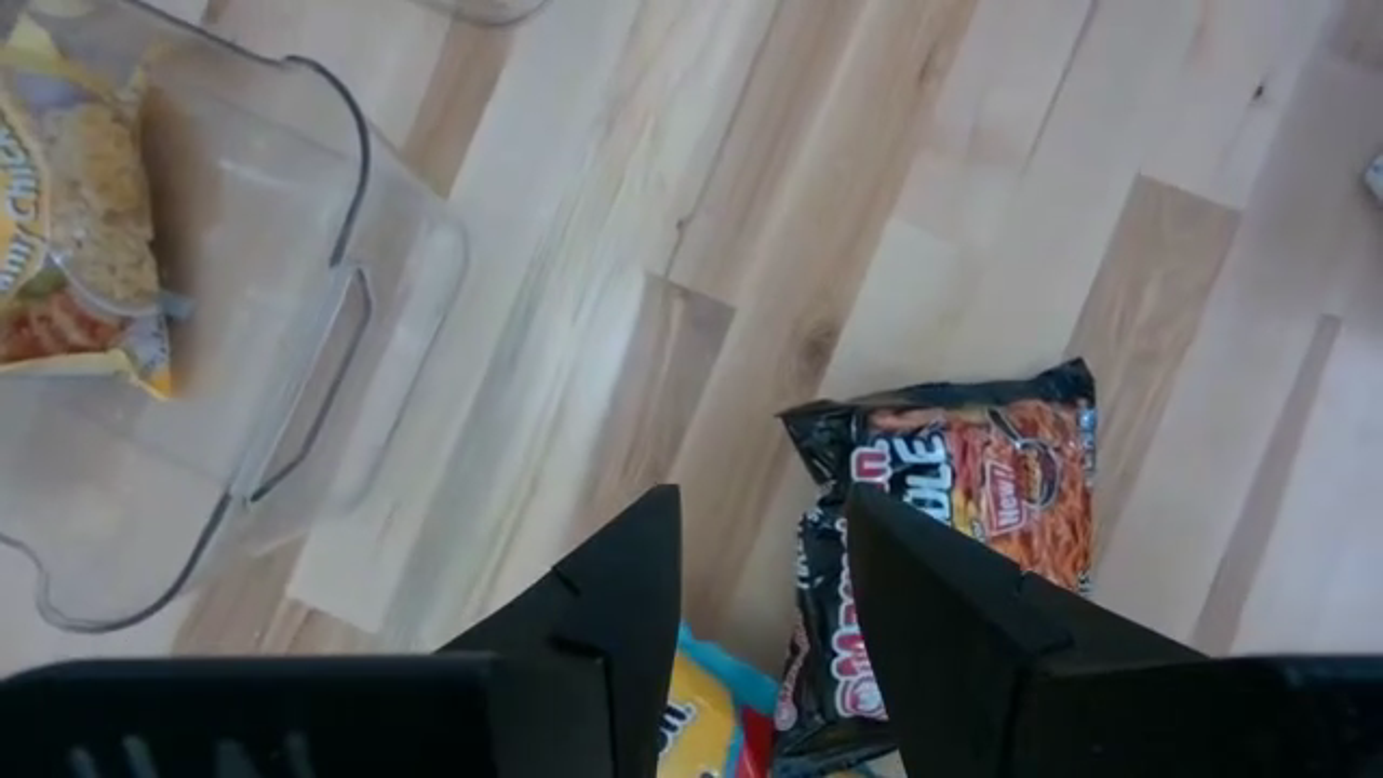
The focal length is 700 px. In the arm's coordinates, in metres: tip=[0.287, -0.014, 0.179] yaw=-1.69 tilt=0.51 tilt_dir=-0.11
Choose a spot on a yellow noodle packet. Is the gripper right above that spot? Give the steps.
Yellow noodle packet: at (83, 327)
Where the gripper would land: (726, 515)
Offset right in the image ~ -0.239 m
Offset up in the image ~ 0.069 m
Image right, in the arm's axes = (cos(yaw), sin(yaw)) = (cos(-1.69), sin(-1.69)) = (-0.119, -0.993)
Image up, in the arm's axes = (-sin(yaw), cos(yaw)) = (0.993, -0.119)
Move = offset right * image right + offset up * image up = -0.239 * (-0.119, -0.993) + 0.069 * (0.993, -0.119) = (0.097, 0.229) m
New position = tip + move = (0.287, -0.014) + (0.097, 0.229) = (0.384, 0.215) m
Length of the move = sqrt(0.097**2 + 0.229**2) = 0.249 m
Lined up (within 0.02 m)? 0.249 >= 0.02, so no
